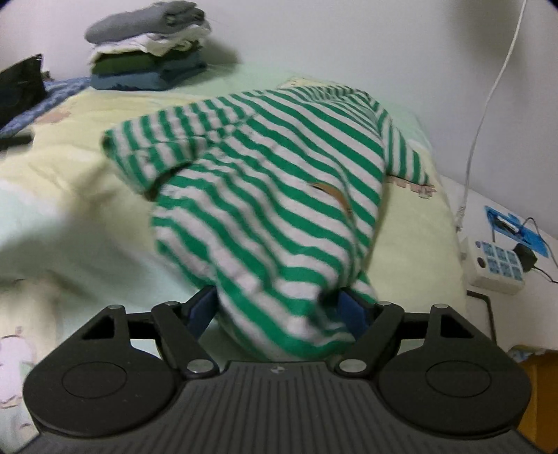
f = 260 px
From the lens, the pale yellow-green bed cover located at column 63, row 164 is about twenty-five centimetres away.
Given the spot at pixel column 474, row 191 and the white power strip located at column 495, row 265, the farther one from the lens is the spot at pixel column 474, row 191.
Measured in 3D, the distance from the pale yellow-green bed cover located at column 63, row 164 to the white power strip located at column 495, row 265 is seventy-one centimetres.
The depth at the spot at pixel column 194, row 249 is fourteen centimetres.
